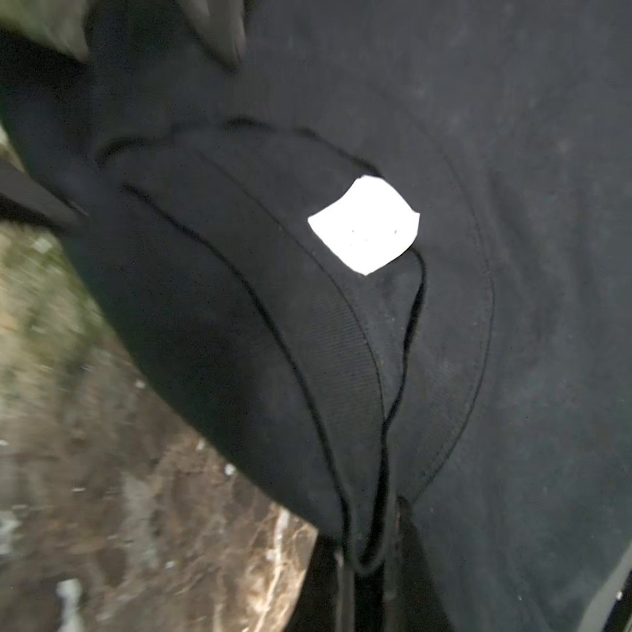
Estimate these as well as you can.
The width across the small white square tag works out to 1.3 inches.
